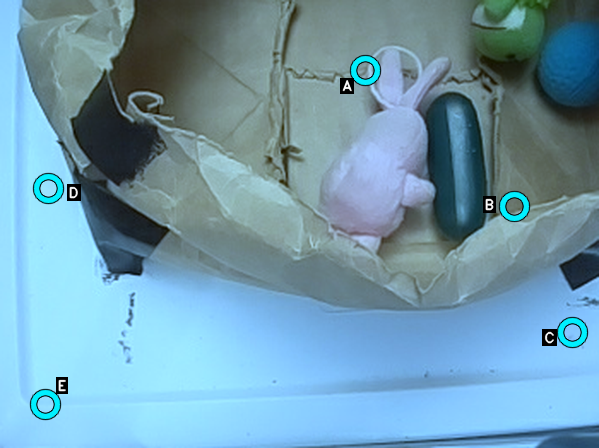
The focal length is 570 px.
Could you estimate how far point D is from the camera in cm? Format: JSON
{"value_cm": 29.6}
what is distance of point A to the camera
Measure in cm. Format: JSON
{"value_cm": 30.4}
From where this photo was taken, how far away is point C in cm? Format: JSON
{"value_cm": 27.4}
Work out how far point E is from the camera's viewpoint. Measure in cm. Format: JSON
{"value_cm": 27.5}
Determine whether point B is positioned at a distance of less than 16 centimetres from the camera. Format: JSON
{"value": false}
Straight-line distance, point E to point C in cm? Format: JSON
{"value_cm": 26.8}
